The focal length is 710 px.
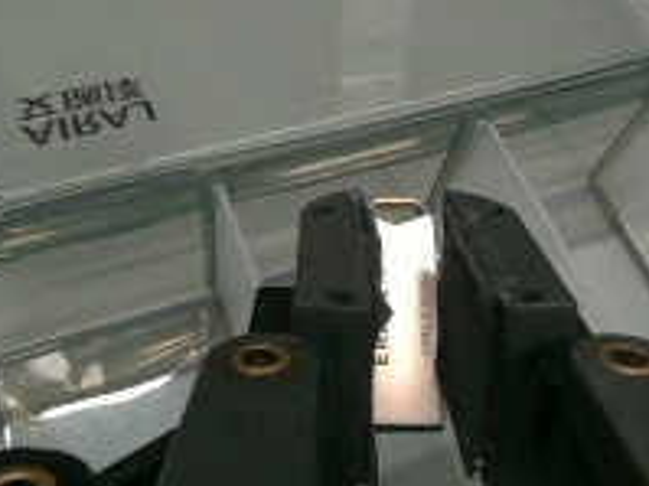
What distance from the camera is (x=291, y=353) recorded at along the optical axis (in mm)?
74

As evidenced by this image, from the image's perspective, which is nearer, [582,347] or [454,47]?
[582,347]

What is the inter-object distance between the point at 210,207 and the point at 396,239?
34 millimetres

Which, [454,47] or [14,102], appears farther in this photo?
[454,47]

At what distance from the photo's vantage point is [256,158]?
11.9 centimetres

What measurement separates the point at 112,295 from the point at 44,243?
34 mm

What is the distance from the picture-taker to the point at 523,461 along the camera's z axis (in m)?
0.08

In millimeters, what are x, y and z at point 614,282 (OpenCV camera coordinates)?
(68, 9, 162)

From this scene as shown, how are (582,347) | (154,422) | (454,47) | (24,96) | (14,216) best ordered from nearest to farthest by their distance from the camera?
(582,347)
(14,216)
(154,422)
(24,96)
(454,47)

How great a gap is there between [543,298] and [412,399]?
0.02m

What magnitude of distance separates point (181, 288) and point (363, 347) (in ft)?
0.25

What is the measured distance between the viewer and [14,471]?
0.208 feet

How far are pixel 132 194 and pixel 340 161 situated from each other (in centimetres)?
3.6

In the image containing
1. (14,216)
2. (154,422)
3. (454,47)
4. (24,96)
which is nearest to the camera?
(14,216)

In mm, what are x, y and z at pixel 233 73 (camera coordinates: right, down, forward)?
(-22, -42, 176)

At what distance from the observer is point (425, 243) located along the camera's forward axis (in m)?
0.10

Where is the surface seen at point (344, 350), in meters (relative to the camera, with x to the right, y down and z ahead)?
(0.002, 0.012, 0.080)

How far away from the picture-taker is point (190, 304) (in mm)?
147

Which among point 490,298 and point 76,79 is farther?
point 76,79

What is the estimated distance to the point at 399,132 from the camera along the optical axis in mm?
127

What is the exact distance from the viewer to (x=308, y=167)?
12.5cm

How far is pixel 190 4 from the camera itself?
0.19 m
